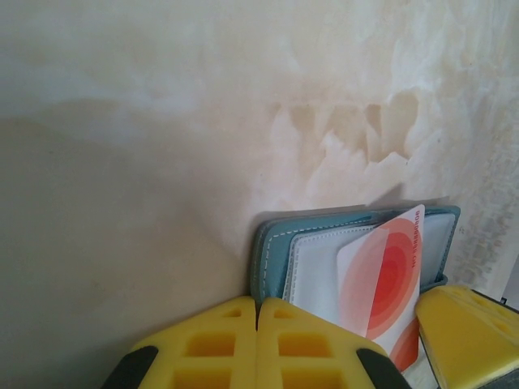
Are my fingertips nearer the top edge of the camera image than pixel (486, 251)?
no
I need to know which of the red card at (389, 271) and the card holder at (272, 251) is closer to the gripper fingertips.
the card holder
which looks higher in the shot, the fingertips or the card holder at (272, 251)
the card holder at (272, 251)
